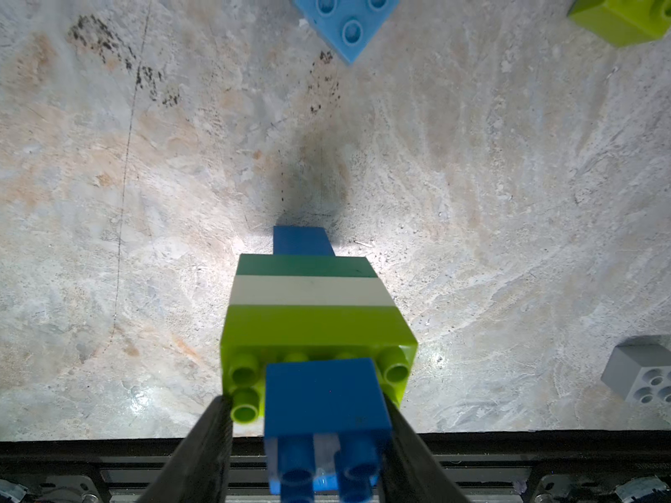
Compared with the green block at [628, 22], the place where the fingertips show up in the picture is lower.
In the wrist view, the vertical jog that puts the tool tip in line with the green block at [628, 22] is 5 inches up.
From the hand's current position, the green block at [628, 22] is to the right.
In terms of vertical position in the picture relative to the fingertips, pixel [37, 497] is further down.
